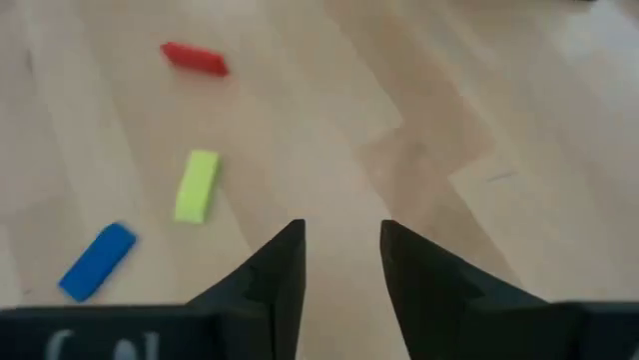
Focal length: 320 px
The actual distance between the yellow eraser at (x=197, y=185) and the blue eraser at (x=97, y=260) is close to 7.8 cm.
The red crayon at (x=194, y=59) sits 24.6 cm from the camera.
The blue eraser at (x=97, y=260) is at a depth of 20.8 cm.
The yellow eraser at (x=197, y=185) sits 22.1 cm from the camera.
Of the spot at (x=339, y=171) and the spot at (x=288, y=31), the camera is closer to the spot at (x=339, y=171).
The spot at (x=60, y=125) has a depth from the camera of 24.6 cm.
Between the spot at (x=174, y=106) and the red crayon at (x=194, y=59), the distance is 3.9 cm.
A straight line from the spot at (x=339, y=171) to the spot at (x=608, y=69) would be 22.2 cm long.
